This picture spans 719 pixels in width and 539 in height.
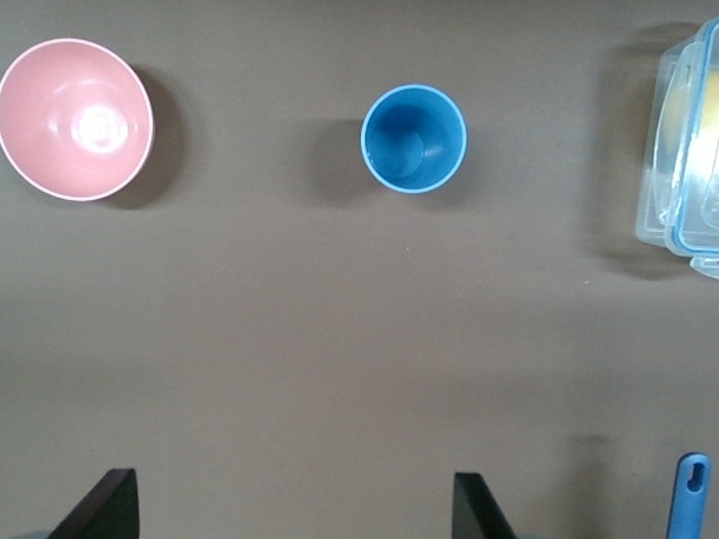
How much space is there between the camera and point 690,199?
1.612ft

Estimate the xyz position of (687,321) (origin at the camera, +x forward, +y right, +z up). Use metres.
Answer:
(0.571, 0.343, -0.055)

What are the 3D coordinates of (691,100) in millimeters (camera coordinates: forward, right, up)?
(463, 278, 141)

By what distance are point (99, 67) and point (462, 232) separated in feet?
1.22

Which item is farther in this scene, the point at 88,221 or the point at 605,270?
the point at 605,270

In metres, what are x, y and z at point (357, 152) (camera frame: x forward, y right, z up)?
(0.526, -0.002, 0.113)

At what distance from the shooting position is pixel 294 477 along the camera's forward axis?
566 mm

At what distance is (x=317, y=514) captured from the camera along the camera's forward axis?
57.3 centimetres

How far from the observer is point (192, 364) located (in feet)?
1.78

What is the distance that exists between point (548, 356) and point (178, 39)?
483mm

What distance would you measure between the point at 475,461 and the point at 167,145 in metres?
0.46

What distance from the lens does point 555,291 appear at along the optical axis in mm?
558

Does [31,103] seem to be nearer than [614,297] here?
Yes

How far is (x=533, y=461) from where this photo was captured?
58.2cm

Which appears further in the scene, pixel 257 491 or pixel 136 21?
pixel 257 491

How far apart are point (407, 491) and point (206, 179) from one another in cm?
38.9

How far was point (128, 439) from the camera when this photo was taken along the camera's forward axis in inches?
21.57

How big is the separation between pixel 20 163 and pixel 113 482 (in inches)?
17.01

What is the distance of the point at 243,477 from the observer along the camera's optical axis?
0.56 meters

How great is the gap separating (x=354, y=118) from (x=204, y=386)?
0.31 meters

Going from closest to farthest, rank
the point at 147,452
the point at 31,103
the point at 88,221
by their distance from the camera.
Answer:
the point at 31,103
the point at 88,221
the point at 147,452

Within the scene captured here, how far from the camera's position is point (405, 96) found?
44.3 cm

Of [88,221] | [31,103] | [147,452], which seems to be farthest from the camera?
[147,452]
